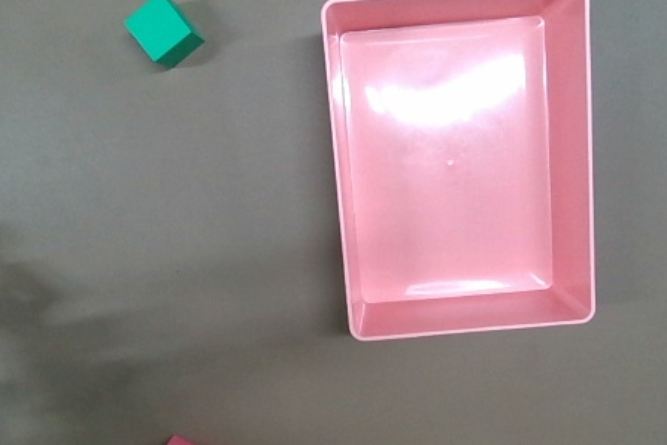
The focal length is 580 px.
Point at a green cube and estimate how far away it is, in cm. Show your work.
Position in the image: (158, 26)
Opposite edges: (144, 47), (183, 15)
Size in the image = √((183 - 144)² + (47 - 15)²) = 50 px
Real size ≈ 5.1 cm
Distance = focal length · real size / size in the image = 580 · 5.1 / 50 = 59.2 cm
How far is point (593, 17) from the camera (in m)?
0.606
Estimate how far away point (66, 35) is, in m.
0.615
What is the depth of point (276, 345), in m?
0.676
